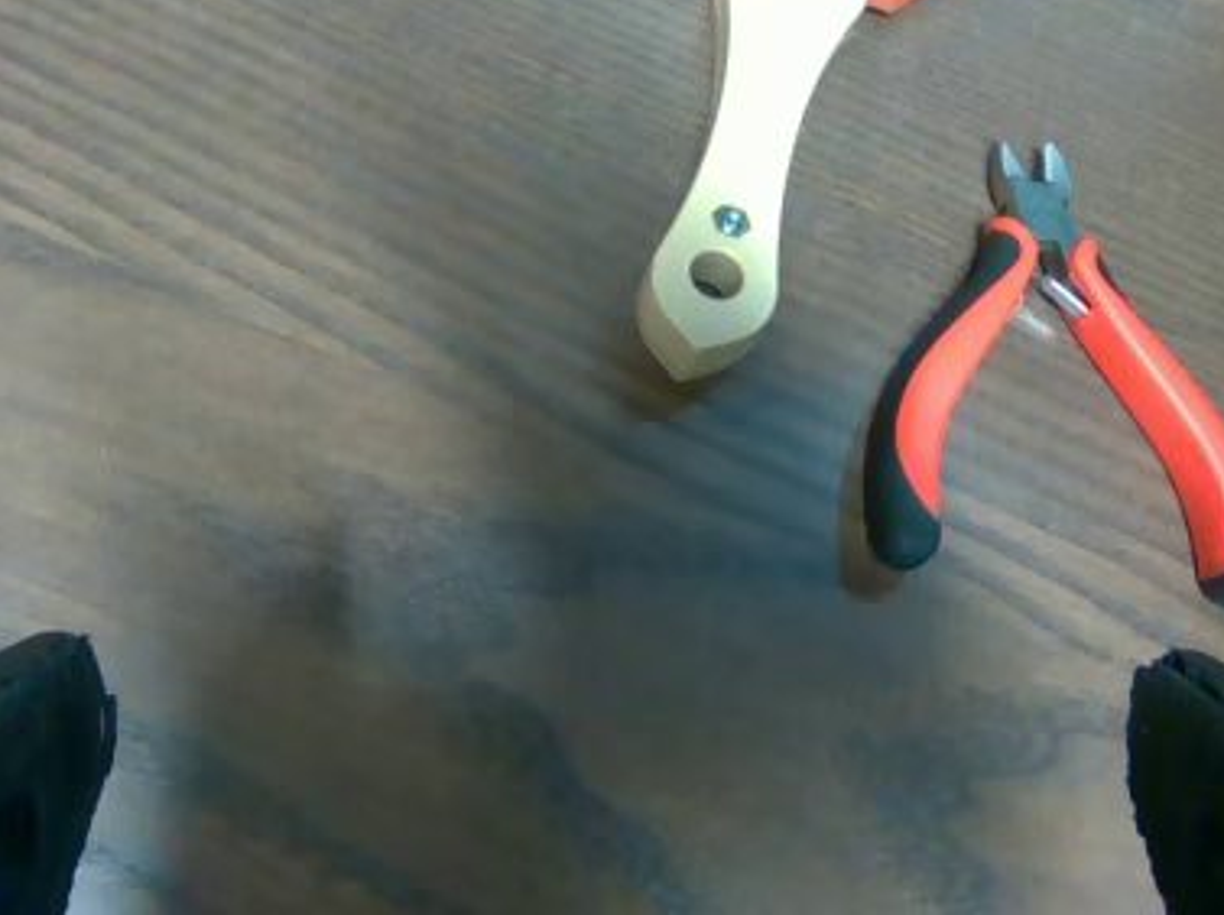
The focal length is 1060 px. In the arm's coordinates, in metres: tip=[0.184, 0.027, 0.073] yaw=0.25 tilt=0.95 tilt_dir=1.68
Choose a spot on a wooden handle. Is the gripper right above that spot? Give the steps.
Wooden handle: at (764, 73)
Where the gripper would land: (519, 780)
Gap right in the picture ≈ 0.041 m
Gap up in the picture ≈ 0.137 m
Picture right, in the arm's axes = (cos(yaw), sin(yaw)) = (cos(0.25), sin(0.25)) = (0.969, 0.247)
Picture up, in the arm's axes = (-sin(yaw), cos(yaw)) = (-0.247, 0.969)
Move = gap right * picture right + gap up * picture up = 0.041 * (0.969, 0.247) + 0.137 * (-0.247, 0.969) = (0.006, 0.143) m
Target = tip + move = (0.184, 0.027) + (0.006, 0.143) = (0.190, 0.170) m
Distance to move = sqrt(0.006^2 + 0.143^2) = 0.143 m
Lined up (within 0.02 m)? 0.143 >= 0.02, so no
